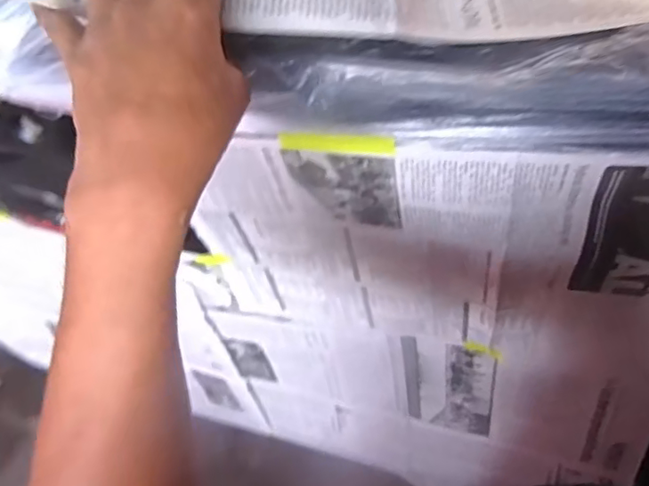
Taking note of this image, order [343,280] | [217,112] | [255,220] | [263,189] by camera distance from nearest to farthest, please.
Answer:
[217,112] < [263,189] < [255,220] < [343,280]

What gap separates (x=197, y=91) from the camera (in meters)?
0.27

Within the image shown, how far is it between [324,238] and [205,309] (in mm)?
273

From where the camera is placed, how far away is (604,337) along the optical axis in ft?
1.71

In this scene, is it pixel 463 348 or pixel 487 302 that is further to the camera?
pixel 463 348

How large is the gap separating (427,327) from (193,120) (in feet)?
1.33

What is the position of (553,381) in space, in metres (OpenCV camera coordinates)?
(0.246, 0.145, 0.603)

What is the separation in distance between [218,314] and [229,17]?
483 millimetres

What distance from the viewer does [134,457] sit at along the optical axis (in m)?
0.29

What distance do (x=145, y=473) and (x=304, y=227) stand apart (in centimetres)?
24.6

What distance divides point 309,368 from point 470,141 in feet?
1.66

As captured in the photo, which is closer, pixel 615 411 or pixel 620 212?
pixel 620 212

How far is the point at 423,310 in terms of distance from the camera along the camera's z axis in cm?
57.0

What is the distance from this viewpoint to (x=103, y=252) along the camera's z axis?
26.2cm

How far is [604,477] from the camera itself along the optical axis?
27.29 inches

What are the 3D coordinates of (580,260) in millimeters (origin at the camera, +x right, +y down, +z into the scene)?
(202, 13, 429)

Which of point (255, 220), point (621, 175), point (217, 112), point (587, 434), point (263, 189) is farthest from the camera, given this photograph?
point (587, 434)

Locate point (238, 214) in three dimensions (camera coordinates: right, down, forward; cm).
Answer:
(-7.5, -2.7, 51.2)

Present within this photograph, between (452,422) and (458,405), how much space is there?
51mm

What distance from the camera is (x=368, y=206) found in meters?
0.43

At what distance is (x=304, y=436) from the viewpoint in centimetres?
94.0

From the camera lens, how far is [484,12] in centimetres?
30.4
